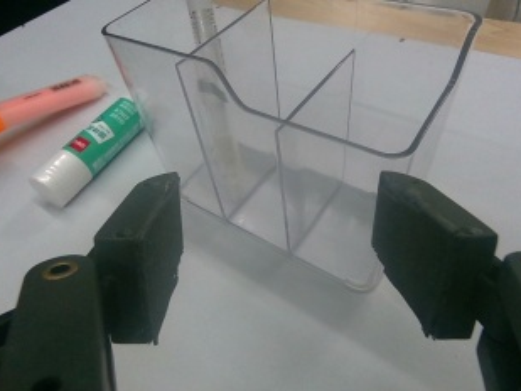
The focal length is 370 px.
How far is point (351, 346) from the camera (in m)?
0.155
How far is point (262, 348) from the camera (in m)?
0.159
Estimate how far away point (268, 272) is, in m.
0.182
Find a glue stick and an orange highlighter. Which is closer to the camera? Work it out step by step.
Glue stick: pixel (80, 160), depth ≈ 22.4 cm
Orange highlighter: pixel (32, 105), depth ≈ 26.8 cm
Compare the depths: 22.4 < 26.8
Answer: glue stick
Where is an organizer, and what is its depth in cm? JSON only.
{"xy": [262, 154], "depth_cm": 13.7}
